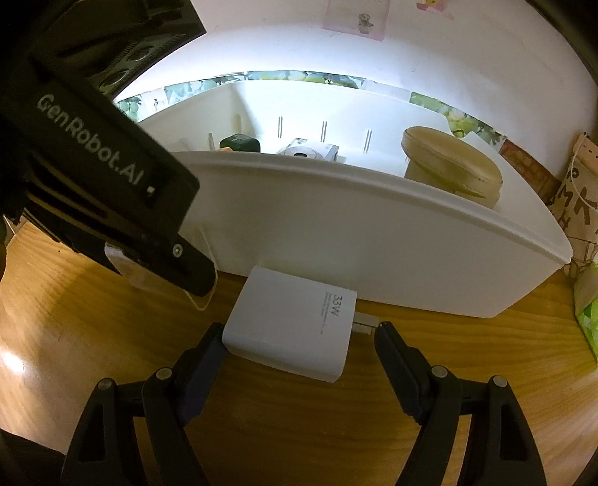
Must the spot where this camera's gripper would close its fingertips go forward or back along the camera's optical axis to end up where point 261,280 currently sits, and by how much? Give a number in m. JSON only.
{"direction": "back", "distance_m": 0.018}

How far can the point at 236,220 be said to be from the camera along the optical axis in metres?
0.098

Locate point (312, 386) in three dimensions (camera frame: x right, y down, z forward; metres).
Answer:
(0.005, 0.062, 0.105)

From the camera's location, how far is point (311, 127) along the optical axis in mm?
263

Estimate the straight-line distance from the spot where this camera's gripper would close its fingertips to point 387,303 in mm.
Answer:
52

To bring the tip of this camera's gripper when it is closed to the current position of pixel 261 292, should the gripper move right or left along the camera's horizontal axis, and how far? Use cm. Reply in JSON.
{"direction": "left", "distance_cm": 2.1}

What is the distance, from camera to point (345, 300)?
10.8 cm

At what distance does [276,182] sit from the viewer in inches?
3.06

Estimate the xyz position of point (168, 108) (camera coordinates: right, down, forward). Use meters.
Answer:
(-0.115, -0.133, 0.139)

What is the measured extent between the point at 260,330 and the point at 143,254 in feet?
0.188

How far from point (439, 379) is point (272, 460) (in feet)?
0.272

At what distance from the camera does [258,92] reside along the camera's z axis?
0.766 ft

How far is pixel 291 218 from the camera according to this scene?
3.60 inches

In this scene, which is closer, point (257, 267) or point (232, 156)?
point (232, 156)

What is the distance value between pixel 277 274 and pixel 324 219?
4.0 cm

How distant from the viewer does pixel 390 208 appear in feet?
0.251

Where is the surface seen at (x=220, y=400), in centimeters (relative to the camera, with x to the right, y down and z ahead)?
(-4.1, 6.8, 9.6)

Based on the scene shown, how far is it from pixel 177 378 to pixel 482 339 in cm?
18.3

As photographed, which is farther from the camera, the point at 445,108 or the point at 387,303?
the point at 445,108

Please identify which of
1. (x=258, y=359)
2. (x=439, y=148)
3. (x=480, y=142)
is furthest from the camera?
(x=480, y=142)

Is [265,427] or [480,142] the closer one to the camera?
[265,427]

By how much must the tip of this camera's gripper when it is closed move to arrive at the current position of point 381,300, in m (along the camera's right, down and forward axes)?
(0.046, -0.015, 0.001)

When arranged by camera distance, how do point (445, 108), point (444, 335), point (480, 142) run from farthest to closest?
point (445, 108), point (480, 142), point (444, 335)

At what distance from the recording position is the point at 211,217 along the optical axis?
0.099 metres

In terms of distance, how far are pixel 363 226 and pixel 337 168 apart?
2.7 centimetres

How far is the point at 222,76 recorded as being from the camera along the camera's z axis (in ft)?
0.738

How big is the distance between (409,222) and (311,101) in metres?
0.245
